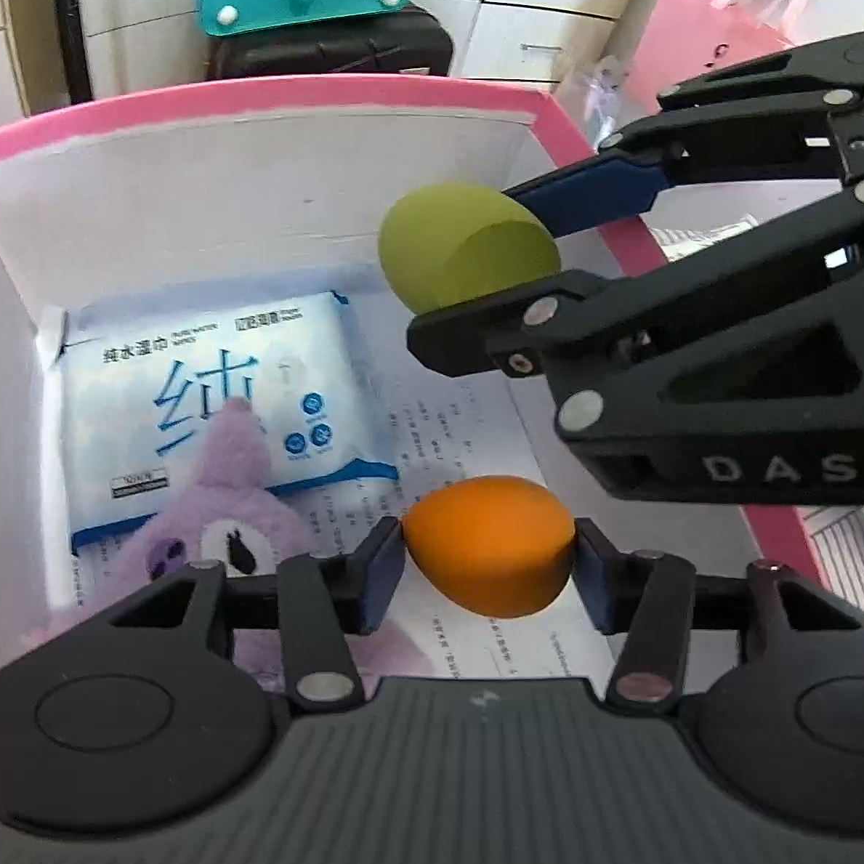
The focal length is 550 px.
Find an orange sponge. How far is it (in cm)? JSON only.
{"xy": [491, 554], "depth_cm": 13.0}
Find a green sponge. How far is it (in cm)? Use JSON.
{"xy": [468, 245], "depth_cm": 11.8}
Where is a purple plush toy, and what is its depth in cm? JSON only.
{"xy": [232, 515], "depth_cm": 14.3}
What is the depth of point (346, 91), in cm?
14.4
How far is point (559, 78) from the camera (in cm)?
105.8
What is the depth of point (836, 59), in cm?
9.1
